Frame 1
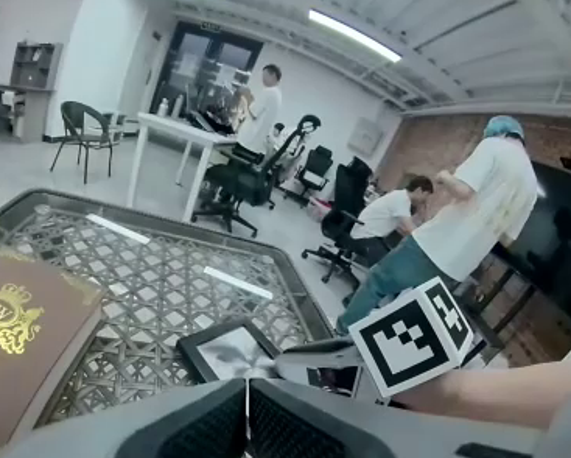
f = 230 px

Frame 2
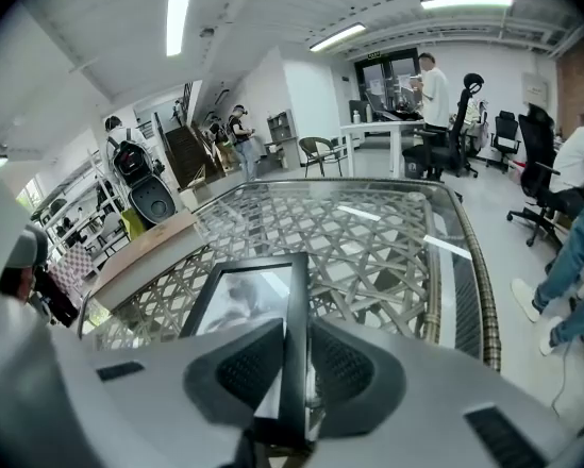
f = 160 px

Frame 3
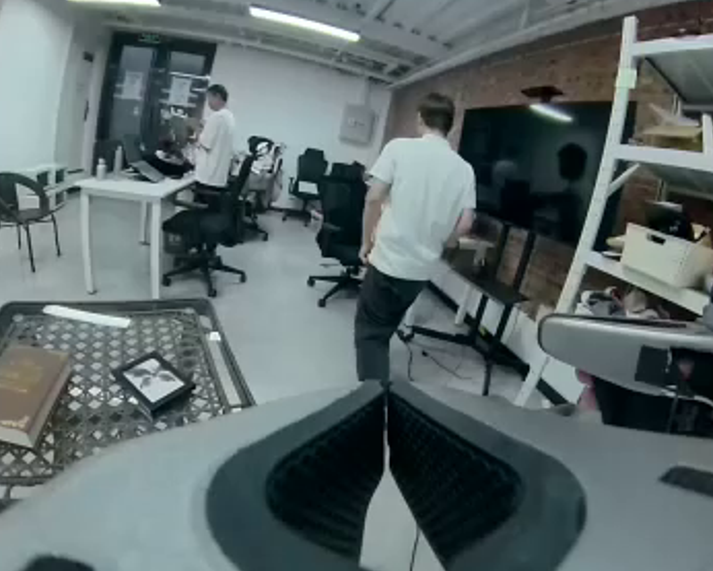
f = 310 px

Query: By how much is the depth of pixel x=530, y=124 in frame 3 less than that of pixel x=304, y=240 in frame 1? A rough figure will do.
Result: 1.5 m.
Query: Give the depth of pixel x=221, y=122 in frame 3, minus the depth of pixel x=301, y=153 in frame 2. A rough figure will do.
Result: -1.2 m.
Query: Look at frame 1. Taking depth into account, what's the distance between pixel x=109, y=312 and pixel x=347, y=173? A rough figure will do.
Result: 2.3 m.
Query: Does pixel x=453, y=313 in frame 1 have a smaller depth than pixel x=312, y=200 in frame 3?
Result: Yes.
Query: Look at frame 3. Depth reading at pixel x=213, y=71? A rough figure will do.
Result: 4.0 m.
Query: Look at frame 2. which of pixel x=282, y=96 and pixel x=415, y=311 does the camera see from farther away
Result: Pixel x=282, y=96.
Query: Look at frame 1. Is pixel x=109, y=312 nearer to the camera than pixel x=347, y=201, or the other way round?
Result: Pixel x=109, y=312.
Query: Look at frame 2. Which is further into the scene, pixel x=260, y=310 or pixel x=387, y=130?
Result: Pixel x=387, y=130.
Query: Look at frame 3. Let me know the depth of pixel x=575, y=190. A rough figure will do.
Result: 1.2 m.
